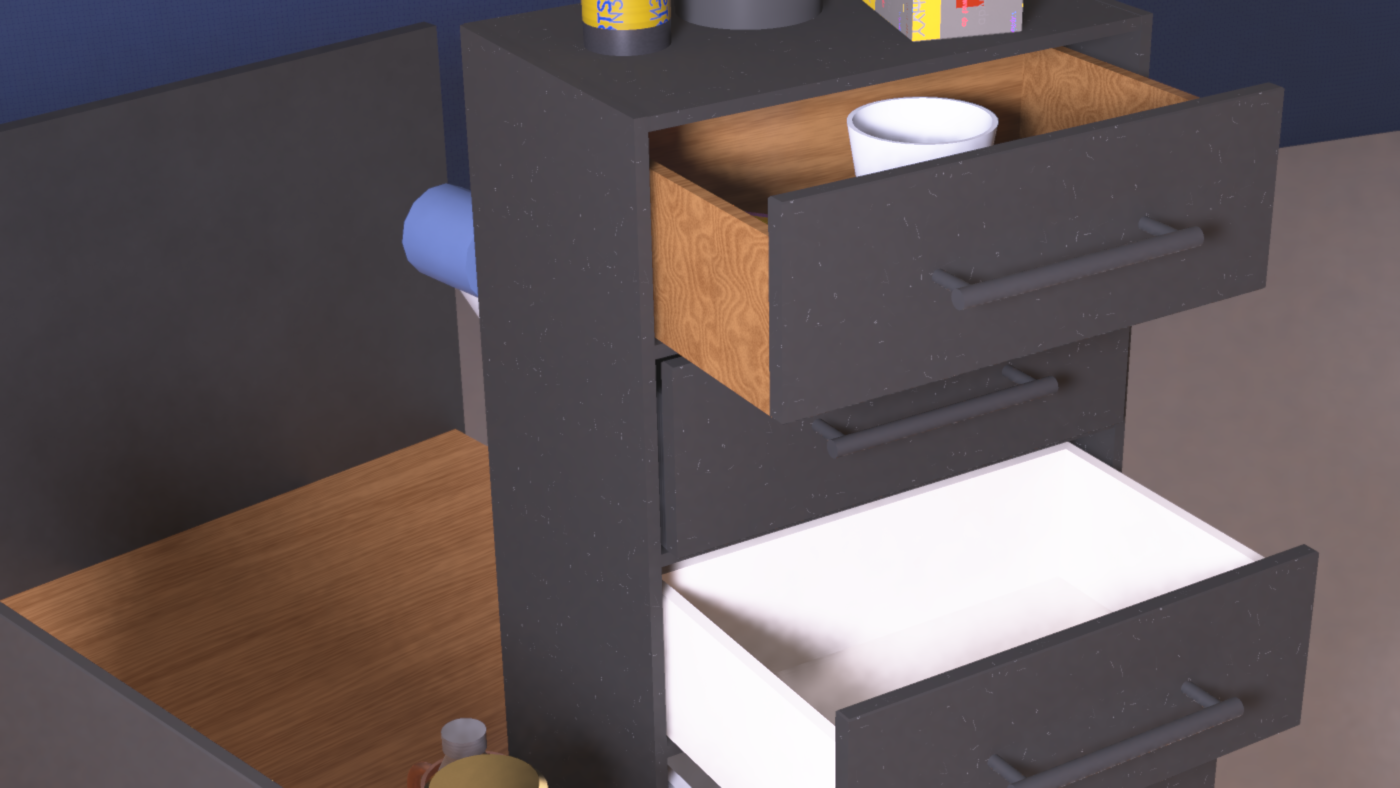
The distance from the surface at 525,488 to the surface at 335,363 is 0.84 m.
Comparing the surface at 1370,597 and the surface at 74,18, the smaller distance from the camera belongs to the surface at 1370,597.
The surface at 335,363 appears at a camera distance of 2.19 m.
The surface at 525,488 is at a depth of 1.40 m.
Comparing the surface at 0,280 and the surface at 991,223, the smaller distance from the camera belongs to the surface at 991,223.
